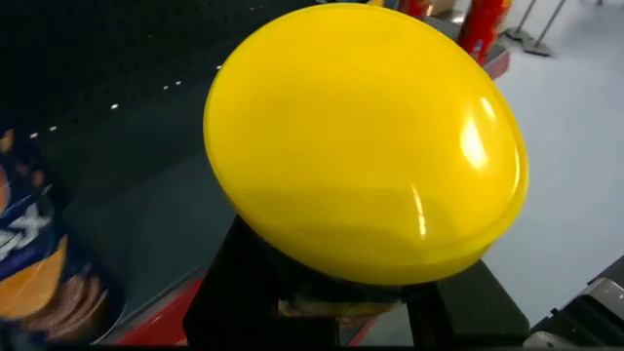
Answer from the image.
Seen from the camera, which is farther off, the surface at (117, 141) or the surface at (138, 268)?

Farther: the surface at (117, 141)

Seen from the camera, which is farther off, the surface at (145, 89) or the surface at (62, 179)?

Farther: the surface at (145, 89)

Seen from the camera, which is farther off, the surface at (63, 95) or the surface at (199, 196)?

Farther: the surface at (63, 95)

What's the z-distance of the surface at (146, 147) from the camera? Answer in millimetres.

Close to 403 mm.

